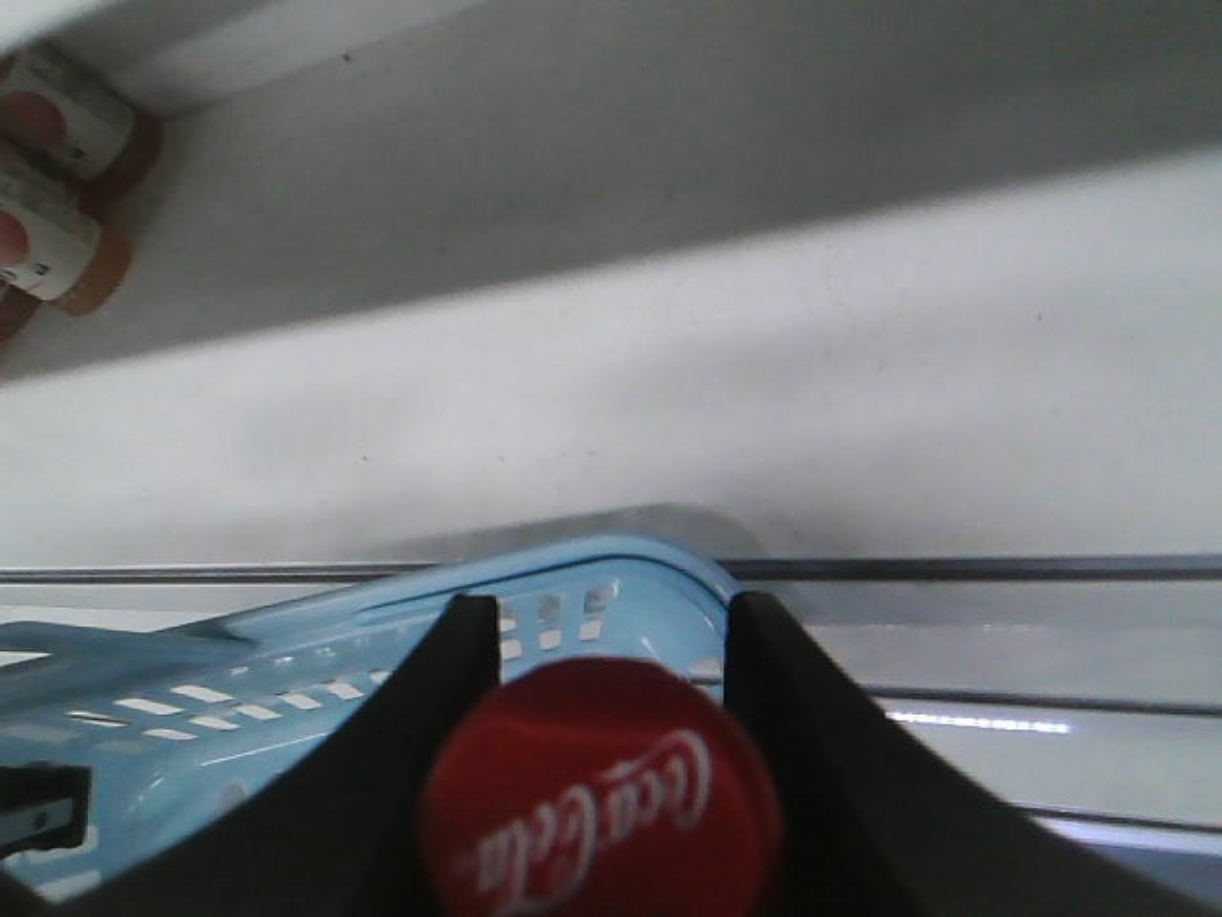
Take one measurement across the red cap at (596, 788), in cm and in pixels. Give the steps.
Physical size ≈ 2.9 cm
Edge pixels: (426, 788), (772, 788)
Size in the image = 772 - 426 = 346 px
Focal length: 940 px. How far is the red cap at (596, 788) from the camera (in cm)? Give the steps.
Depth = focal length * physical size / size in the image = 940 * 2.9 / 346 = 7.9 cm
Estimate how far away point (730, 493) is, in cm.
33.6
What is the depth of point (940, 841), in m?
0.07
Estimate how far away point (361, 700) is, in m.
0.36
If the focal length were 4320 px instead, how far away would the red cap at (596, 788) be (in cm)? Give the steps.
Depth = focal length * physical size / size in the image = 4320 * 2.9 / 346 = 36.2 cm
